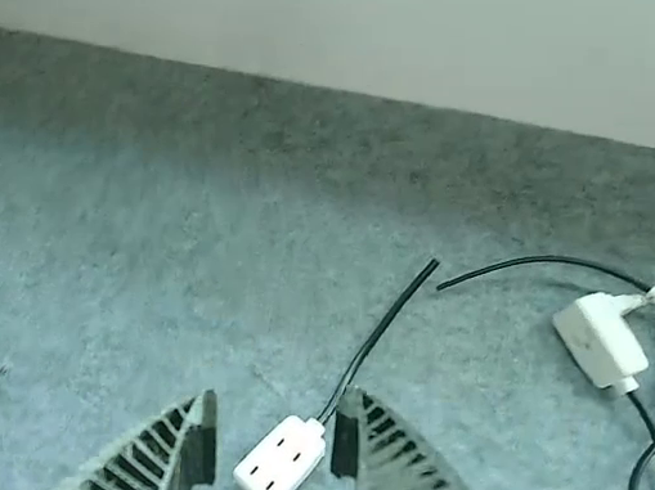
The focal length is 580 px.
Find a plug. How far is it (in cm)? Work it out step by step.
Location: (278, 464)
Edge pixels: (263, 438), (304, 479)
Span in the image = √((304 − 263)² + (479 − 438)²) = 58 px
Real span ≈ 3.3 cm
Depth = focal length × real span ÷ span in the image = 580 × 3.3 ÷ 58 = 33.0 cm
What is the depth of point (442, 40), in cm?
40.1
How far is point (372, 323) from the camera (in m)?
0.37
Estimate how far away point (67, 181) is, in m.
0.45
